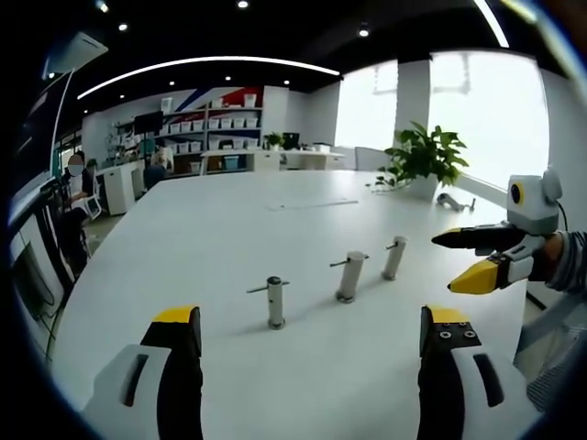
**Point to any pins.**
(348,278)

